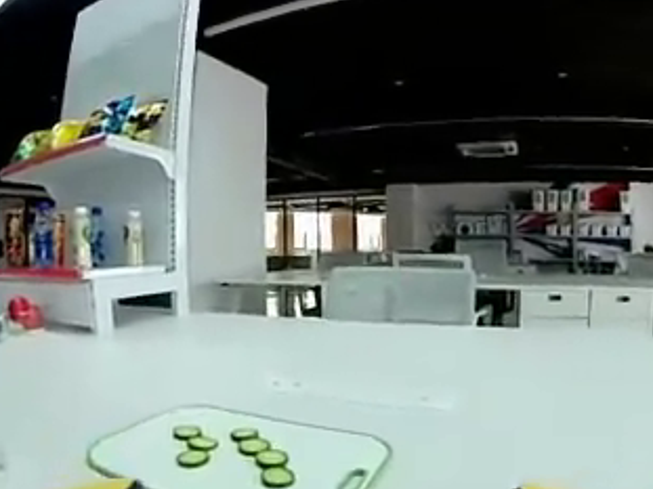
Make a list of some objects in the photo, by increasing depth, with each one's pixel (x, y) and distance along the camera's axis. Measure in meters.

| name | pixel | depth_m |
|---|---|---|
| green cucumber slice | [278, 477] | 0.366 |
| white display shelf | [82, 160] | 1.180 |
| snack bag | [141, 120] | 1.272 |
| white office chair | [385, 294] | 1.298 |

